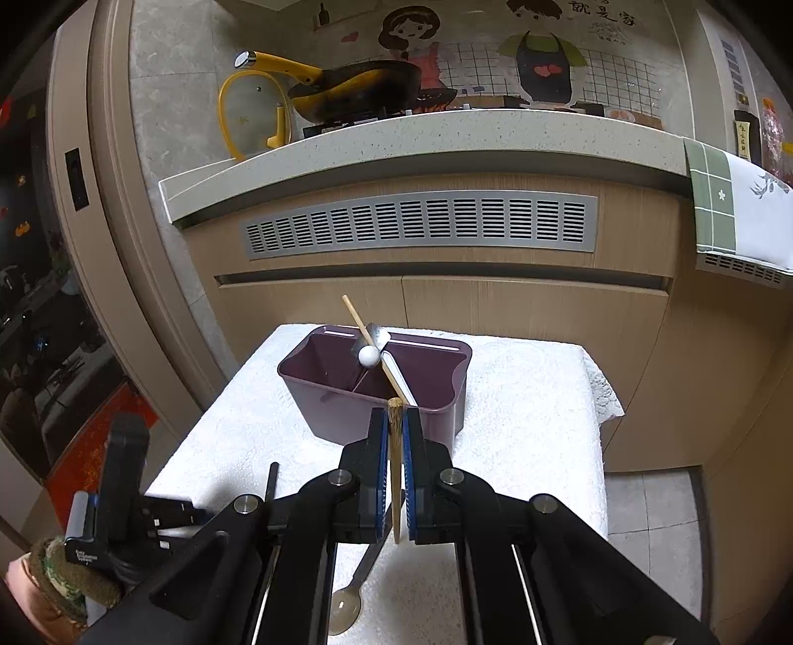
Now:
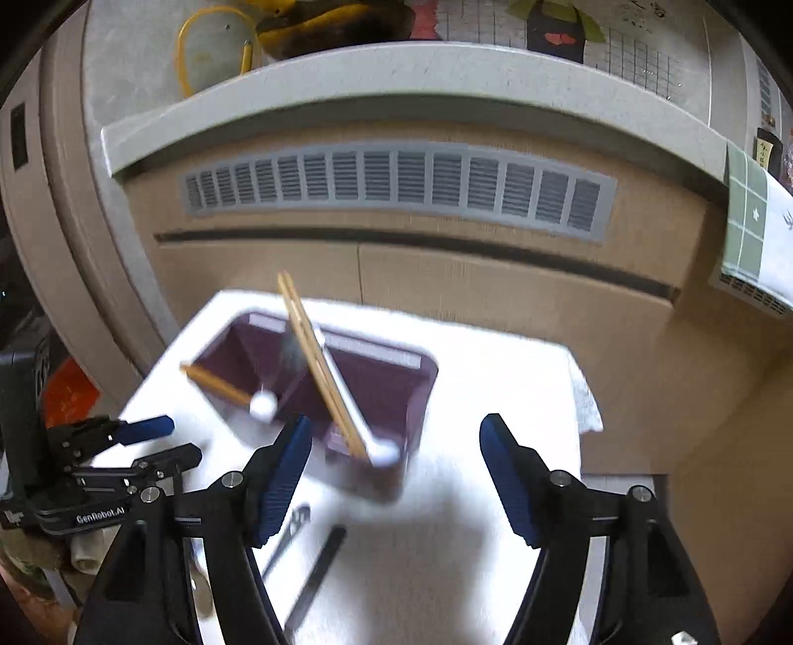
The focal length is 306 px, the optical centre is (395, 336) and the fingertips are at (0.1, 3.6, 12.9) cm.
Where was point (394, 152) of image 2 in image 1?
[424, 199]
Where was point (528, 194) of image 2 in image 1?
[529, 220]
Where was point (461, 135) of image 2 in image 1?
[472, 181]
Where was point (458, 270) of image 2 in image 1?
[483, 290]
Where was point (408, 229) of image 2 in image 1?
[440, 260]
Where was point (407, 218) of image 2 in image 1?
[438, 250]
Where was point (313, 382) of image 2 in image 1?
[379, 372]
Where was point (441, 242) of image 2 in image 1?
[467, 267]
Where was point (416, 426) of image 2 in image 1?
[459, 388]
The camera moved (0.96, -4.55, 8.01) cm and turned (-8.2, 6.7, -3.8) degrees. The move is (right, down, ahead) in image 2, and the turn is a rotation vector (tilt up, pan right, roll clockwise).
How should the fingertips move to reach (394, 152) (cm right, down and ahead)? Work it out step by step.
Match in image 1: (424, 199)
Lens distortion: too large to triangulate
Estimated depth ≈ 27.6 cm
Right of the camera ≈ 0.0 cm
Down from the camera ≈ -19.0 cm
From the fingertips = (right, down, depth) - fingertips = (0.0, -19.0, 27.6) - (0.1, 3.6, 12.9) = (-0.1, -22.6, 14.7) cm
If I closed now, would that point be between the fingertips? no
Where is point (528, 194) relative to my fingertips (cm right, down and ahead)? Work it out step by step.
Match in image 1: (529, 220)
Lens distortion: too large to triangulate
Estimated depth ≈ 26.8 cm
Right of the camera ≈ 13.7 cm
Down from the camera ≈ -14.5 cm
From the fingertips = (right, down, depth) - fingertips = (13.7, -14.5, 26.8) - (0.1, 3.6, 12.9) = (13.6, -18.1, 13.9) cm
If I closed now, would that point be between the fingertips? no
